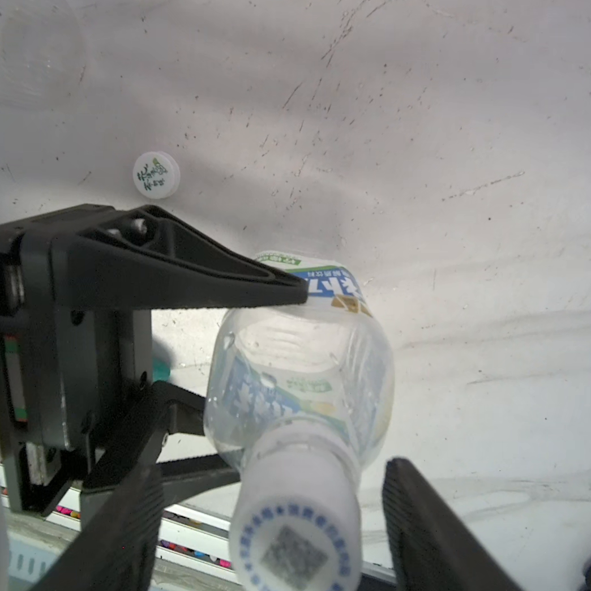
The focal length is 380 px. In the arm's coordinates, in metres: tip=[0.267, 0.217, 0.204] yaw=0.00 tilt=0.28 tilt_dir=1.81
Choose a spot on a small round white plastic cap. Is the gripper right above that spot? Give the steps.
Small round white plastic cap: pixel (296, 552)
Spot straight below the gripper: (272, 482)
Error right in the image ≈ 0.006 m
Error up in the image ≈ -0.005 m
Image right, in the arm's axes = (cos(yaw), sin(yaw)) = (cos(0.00), sin(0.00)) = (1.000, 0.000)
Image up, in the arm's axes = (-sin(yaw), cos(yaw)) = (0.000, 1.000)
Move = error right × image right + error up × image up = 0.006 × (1.000, 0.000) + (-0.005) × (0.000, 1.000) = (0.006, -0.005) m
New position = tip + move = (0.267, 0.217) + (0.006, -0.005) = (0.273, 0.212) m
Length of the move = √(0.006² + (-0.005)²) = 0.008 m
Lined up (within 0.02 m)? 0.008 < 0.02, so yes
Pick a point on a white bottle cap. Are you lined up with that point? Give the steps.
White bottle cap: pixel (157, 175)
Spot straight below the gripper: (272, 482)
Error right in the image ≈ -0.091 m
Error up in the image ≈ 0.073 m
Image right, in the arm's axes = (cos(yaw), sin(yaw)) = (cos(0.00), sin(0.00)) = (1.000, 0.000)
Image up, in the arm's axes = (-sin(yaw), cos(yaw)) = (0.000, 1.000)
Move = error right × image right + error up × image up = -0.091 × (1.000, 0.000) + 0.073 × (0.000, 1.000) = (-0.091, 0.073) m
New position = tip + move = (0.267, 0.217) + (-0.091, 0.073) = (0.176, 0.290) m
Length of the move = √((-0.091)² + 0.073²) = 0.117 m
Lined up (within 0.02 m)? 0.117 ≥ 0.02, so no
